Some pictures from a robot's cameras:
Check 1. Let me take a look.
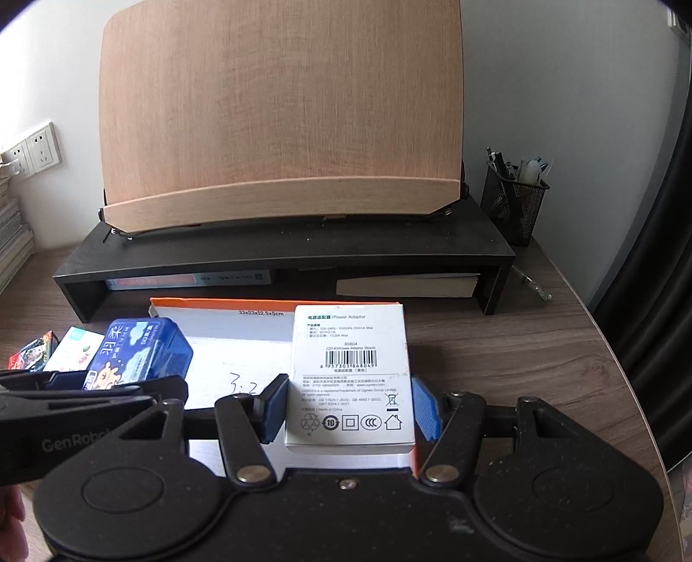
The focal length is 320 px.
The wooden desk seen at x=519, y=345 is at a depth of 28.1 cm.
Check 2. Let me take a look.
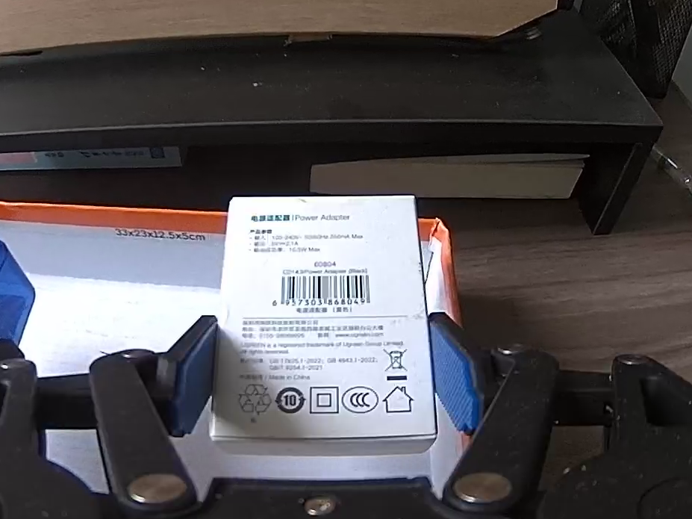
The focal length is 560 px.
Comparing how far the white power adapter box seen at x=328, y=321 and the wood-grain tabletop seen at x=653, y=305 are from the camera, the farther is the wood-grain tabletop.
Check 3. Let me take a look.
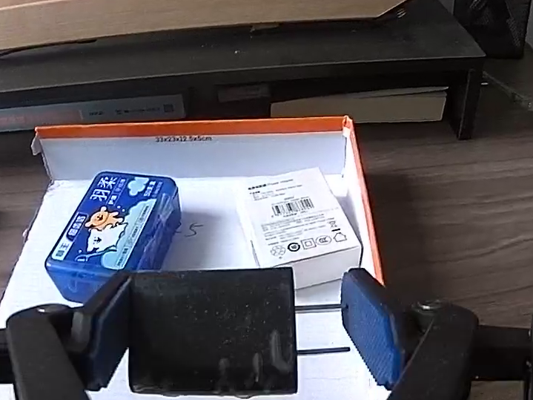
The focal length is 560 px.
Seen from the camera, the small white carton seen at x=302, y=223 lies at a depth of 32.2 cm.
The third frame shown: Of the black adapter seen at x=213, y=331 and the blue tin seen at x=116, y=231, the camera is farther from the blue tin.
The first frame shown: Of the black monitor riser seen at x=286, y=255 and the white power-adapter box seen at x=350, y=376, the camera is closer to the white power-adapter box.
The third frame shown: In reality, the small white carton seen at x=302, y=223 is 5.8 cm wide.
